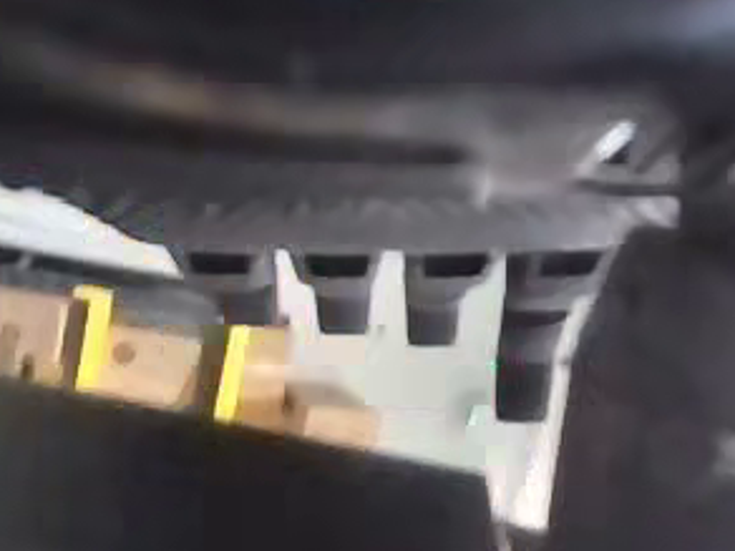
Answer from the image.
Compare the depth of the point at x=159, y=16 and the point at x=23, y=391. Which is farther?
the point at x=23, y=391
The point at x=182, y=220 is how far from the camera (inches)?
2.6 inches
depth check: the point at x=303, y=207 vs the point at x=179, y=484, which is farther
the point at x=179, y=484
